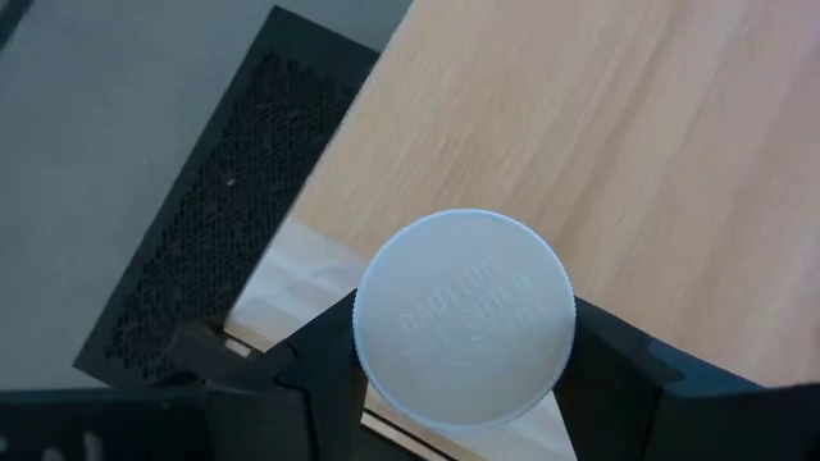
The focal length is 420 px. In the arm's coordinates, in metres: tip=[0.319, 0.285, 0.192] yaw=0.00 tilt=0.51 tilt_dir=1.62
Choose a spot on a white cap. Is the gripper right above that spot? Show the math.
White cap: at (464, 318)
Going straight down, the gripper lands at: (452, 306)
Error right in the image ≈ 0.001 m
Error up in the image ≈ -0.001 m
Image right, in the arm's axes = (cos(yaw), sin(yaw)) = (cos(0.00), sin(0.00)) = (1.000, 0.000)
Image up, in the arm's axes = (-sin(yaw), cos(yaw)) = (0.000, 1.000)
Move = error right · image right + error up · image up = 0.001 · (1.000, 0.000) + (-0.001) · (0.000, 1.000) = (0.001, -0.001) m
Target = tip + move = (0.319, 0.285) + (0.001, -0.001) = (0.320, 0.284) m
Length of the move = √(0.001² + (-0.001)²) = 0.001 m
Lined up (within 0.02 m)? 0.001 < 0.02, so yes
